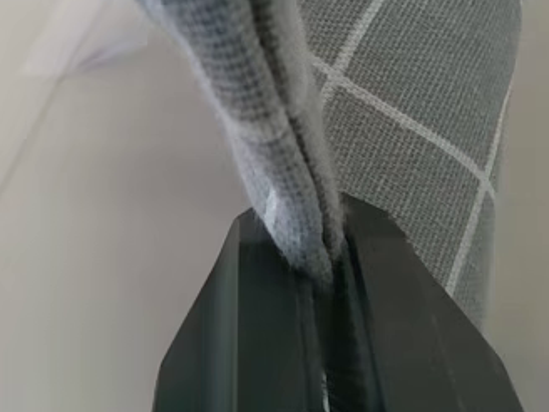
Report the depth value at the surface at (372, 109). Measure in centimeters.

about 10.7 cm

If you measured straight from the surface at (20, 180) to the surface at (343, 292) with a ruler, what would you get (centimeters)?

about 18.1 cm

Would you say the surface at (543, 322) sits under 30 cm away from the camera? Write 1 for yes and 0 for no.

1

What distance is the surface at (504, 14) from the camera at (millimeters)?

about 127 mm

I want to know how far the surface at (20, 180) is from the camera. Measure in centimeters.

about 22.3 cm

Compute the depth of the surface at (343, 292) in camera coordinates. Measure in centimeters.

about 7.0 cm

